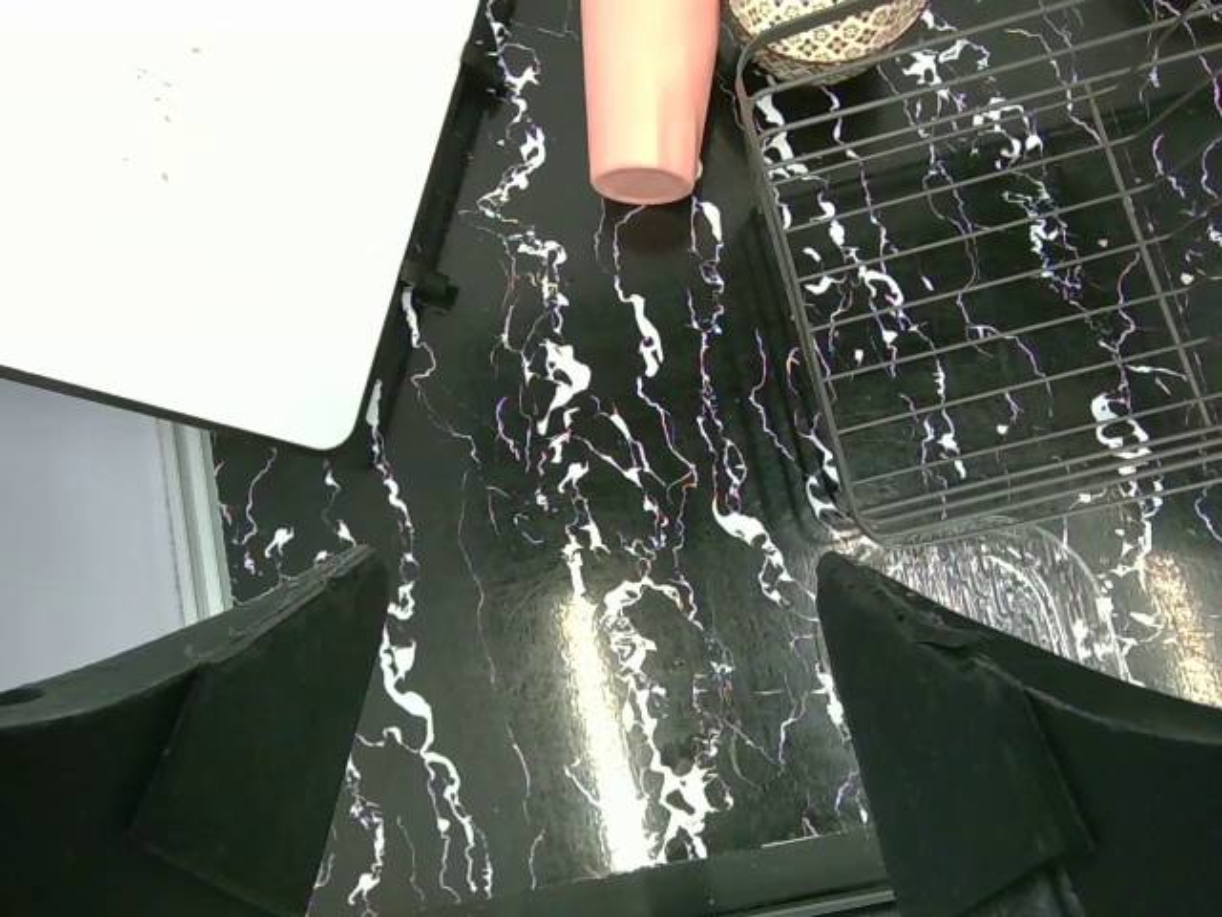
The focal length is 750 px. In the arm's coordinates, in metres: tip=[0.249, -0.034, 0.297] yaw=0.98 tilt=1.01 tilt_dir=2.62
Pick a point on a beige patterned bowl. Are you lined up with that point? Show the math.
Beige patterned bowl: pixel (867, 33)
Where the gripper would land, going straight down: (665, 569)
Offset right in the picture ≈ 0.110 m
Offset up in the picture ≈ 0.280 m
Picture right, in the arm's axes = (cos(yaw), sin(yaw)) = (cos(0.98), sin(0.98)) = (0.557, 0.830)
Picture up, in the arm's axes = (-sin(yaw), cos(yaw)) = (-0.830, 0.557)
Move = offset right × picture right + offset up × picture up = 0.110 × (0.557, 0.830) + 0.280 × (-0.830, 0.557) = (-0.171, 0.247) m
New position = tip + move = (0.249, -0.034) + (-0.171, 0.247) = (0.078, 0.213) m
Distance to move = √((-0.171)² + 0.247²) = 0.300 m
Lined up (within 0.02 m)? 0.300 ≥ 0.02, so no
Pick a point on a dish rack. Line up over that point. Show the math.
Dish rack: pixel (990, 205)
Where the gripper would land, going straight down: (665, 569)
Offset right in the picture ≈ 0.195 m
Offset up in the picture ≈ 0.216 m
Picture right, in the arm's axes = (cos(yaw), sin(yaw)) = (cos(0.98), sin(0.98)) = (0.557, 0.830)
Picture up, in the arm's axes = (-sin(yaw), cos(yaw)) = (-0.830, 0.557)
Move = offset right × picture right + offset up × picture up = 0.195 × (0.557, 0.830) + 0.216 × (-0.830, 0.557) = (-0.071, 0.282) m
New position = tip + move = (0.249, -0.034) + (-0.071, 0.282) = (0.178, 0.248) m
Distance to move = √((-0.071)² + 0.282²) = 0.291 m
Lined up already (within 0.02 m)? 0.291 ≥ 0.02, so no
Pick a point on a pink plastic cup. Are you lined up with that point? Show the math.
Pink plastic cup: pixel (646, 48)
Where the gripper would land, going straight down: (665, 569)
Offset right in the picture ≈ -0.006 m
Offset up in the picture ≈ 0.279 m
Picture right, in the arm's axes = (cos(yaw), sin(yaw)) = (cos(0.98), sin(0.98)) = (0.557, 0.830)
Picture up, in the arm's axes = (-sin(yaw), cos(yaw)) = (-0.830, 0.557)
Move = offset right × picture right + offset up × picture up = -0.006 × (0.557, 0.830) + 0.279 × (-0.830, 0.557) = (-0.235, 0.150) m
New position = tip + move = (0.249, -0.034) + (-0.235, 0.150) = (0.014, 0.116) m
Distance to move = √((-0.235)² + 0.150²) = 0.279 m
Lined up (within 0.02 m)? 0.279 ≥ 0.02, so no
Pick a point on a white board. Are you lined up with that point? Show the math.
White board: pixel (214, 163)
Where the gripper would land, going straight down: (665, 569)
Offset right in the picture ≈ -0.219 m
Offset up in the picture ≈ 0.197 m
Picture right, in the arm's axes = (cos(yaw), sin(yaw)) = (cos(0.98), sin(0.98)) = (0.557, 0.830)
Picture up, in the arm's axes = (-sin(yaw), cos(yaw)) = (-0.830, 0.557)
Move = offset right × picture right + offset up × picture up = -0.219 × (0.557, 0.830) + 0.197 × (-0.830, 0.557) = (-0.285, -0.072) m
New position = tip + move = (0.249, -0.034) + (-0.285, -0.072) = (-0.036, -0.106) m
Distance to move = √((-0.285)² + (-0.072)²) = 0.294 m
Lined up (within 0.02 m)? 0.294 ≥ 0.02, so no
